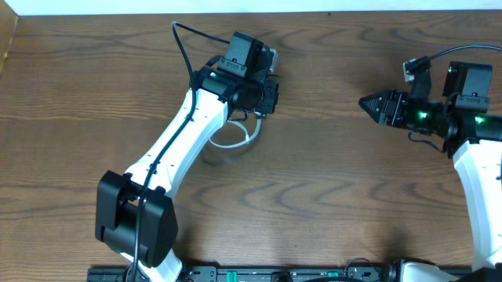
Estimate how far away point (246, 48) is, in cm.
59.5
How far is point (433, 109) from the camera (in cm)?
61.8
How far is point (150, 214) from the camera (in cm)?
42.7
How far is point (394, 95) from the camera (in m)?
0.65
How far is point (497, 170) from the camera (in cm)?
46.6
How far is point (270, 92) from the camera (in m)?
0.70
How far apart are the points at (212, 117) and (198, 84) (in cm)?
6.1
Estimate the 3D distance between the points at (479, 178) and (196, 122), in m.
0.39
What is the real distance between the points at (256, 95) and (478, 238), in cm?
41.6
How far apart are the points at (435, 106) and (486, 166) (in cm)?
16.9
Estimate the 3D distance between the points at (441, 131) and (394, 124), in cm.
11.1
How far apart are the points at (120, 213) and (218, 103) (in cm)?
20.4
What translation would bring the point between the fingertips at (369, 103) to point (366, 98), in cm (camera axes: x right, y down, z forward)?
-1.5, -0.8, -3.3
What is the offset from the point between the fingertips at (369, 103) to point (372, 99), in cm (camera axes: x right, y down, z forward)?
-0.9, -0.4, -4.7
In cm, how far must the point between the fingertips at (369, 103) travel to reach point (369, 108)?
4.8
